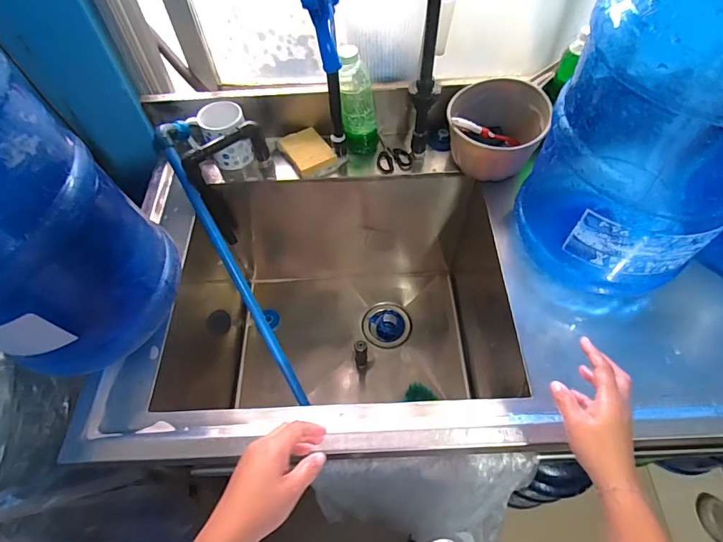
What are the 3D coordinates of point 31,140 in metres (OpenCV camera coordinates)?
(-0.322, -0.127, 0.414)

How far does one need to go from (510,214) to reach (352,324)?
1.555ft

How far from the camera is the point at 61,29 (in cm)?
74.8

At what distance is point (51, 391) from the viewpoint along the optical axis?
69.1 centimetres

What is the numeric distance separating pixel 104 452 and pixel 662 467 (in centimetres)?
146.3

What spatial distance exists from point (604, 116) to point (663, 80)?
7.2 centimetres

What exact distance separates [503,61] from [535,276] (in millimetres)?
456

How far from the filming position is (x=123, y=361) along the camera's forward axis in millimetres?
604

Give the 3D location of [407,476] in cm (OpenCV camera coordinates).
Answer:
(8.7, 39.3, 80.6)

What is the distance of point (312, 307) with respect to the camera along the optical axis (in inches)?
42.04

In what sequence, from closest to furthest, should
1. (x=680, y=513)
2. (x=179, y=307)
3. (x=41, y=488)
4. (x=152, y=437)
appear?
(x=152, y=437), (x=41, y=488), (x=179, y=307), (x=680, y=513)

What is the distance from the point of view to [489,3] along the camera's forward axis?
2.518ft

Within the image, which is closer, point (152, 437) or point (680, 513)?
point (152, 437)

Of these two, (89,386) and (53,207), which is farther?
(89,386)

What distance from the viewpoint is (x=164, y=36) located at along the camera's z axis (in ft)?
2.89

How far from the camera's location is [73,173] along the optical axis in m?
0.46

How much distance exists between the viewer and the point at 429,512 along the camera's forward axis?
0.85 meters

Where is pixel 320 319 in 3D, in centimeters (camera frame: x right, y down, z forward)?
(-10.3, 12.1, 104.4)

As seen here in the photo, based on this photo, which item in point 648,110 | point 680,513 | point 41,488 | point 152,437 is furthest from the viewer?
point 680,513

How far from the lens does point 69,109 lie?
80.9 cm

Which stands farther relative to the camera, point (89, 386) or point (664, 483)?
point (664, 483)

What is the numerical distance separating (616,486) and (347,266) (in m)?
0.79

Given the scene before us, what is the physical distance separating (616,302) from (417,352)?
451mm
